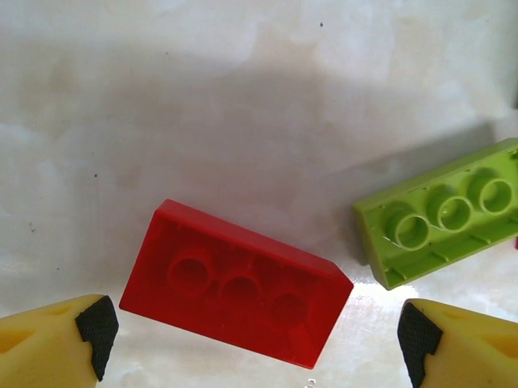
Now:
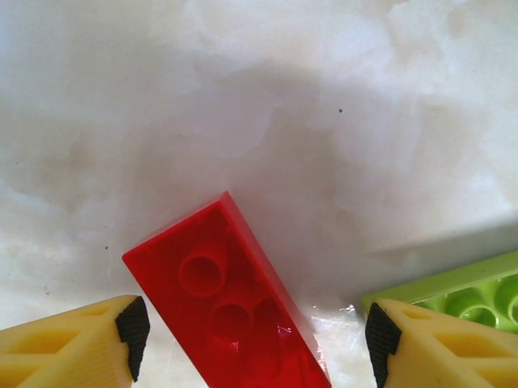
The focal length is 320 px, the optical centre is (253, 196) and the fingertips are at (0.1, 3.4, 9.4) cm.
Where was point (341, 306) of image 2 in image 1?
[332, 217]
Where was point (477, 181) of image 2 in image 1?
[445, 90]
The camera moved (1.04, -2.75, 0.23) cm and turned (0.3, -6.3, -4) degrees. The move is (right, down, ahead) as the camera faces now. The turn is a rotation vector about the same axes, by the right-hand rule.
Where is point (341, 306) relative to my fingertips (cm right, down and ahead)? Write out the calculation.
Same point in image 1: (332, 217)
Lens distortion: small
Without the rotation = (332, 217) rotated by (-0.3, 6.3, 4) degrees = (369, 226)
Disparity in y = 226 − 306 = -80 px
Pixels from centre = 226 − 196 = 30 px
Depth = (focal length × move down − pixels from centre × move ahead) ÷ disparity = (320 × (-2.75) − 30 × 0.23) ÷ (-80) = (-880 − 6.9) ÷ (-80) = -886.9 ÷ (-80) = 11.1 cm
Right of the camera = (x − centre x) × depth ÷ focal length = (341 − 253) × 11.1 ÷ 320 = 3.1 cm
Down from the camera = (y − centre y) × depth ÷ focal length = (306 − 196) × 11.1 ÷ 320 = 3.8 cm
Offset = (right, down, depth) − fingertips = (3.1, 3.8, 11.1) − (0.1, 3.4, 9.4) = (3.0, 0.4, 1.7) cm
Between the fingers? maybe
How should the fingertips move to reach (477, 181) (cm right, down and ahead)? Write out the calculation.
Same point in image 1: (445, 90)
Lens distortion: small
Without the rotation = (445, 90) rotated by (-0.3, 6.3, 4) degrees = (504, 100)
Disparity in y = 100 − 181 = -81 px
Pixels from centre = 100 − 196 = -96 px
Depth = (focal length × move down − pixels from centre × move ahead) ÷ disparity = (320 × (-2.75) − (-96) × 0.23) ÷ (-81) = (-880 − (-22.08)) ÷ (-81) = -857.92 ÷ (-81) = 10.6 cm
Right of the camera = (x − centre x) × depth ÷ focal length = (477 − 253) × 10.6 ÷ 320 = 7.4 cm
Down from the camera = (y − centre y) × depth ÷ focal length = (181 − 196) × 10.6 ÷ 320 = -0.5 cm
Offset = (right, down, depth) − fingertips = (7.4, -0.5, 10.6) − (0.1, 3.4, 9.4) = (7.3, -3.9, 1.2) cm
Between the fingers? no
